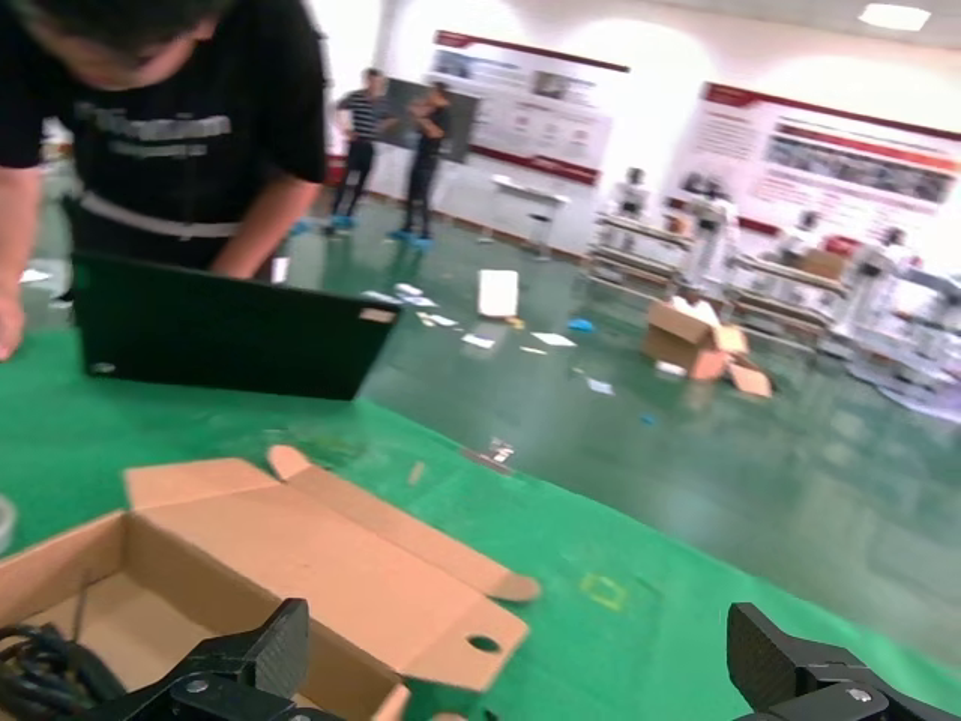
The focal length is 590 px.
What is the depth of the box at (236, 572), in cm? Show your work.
Physical size ≈ 33.5 cm
Opposite edges: (41, 545), (503, 609)
Size in pixels = √((503 - 41)² + (609 - 545)²) = 466 px
Distance from the camera = focal length × physical size / size in pixels = 590 × 33.5 / 466 = 42.4 cm
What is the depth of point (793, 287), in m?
4.886
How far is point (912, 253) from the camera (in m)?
4.535
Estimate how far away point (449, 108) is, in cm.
552.9
